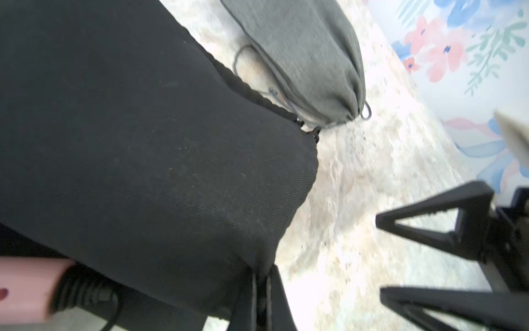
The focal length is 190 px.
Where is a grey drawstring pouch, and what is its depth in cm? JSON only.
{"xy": [308, 57], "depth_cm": 22.8}
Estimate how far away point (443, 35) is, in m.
0.42
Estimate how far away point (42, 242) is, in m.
0.10
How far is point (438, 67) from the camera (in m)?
0.44
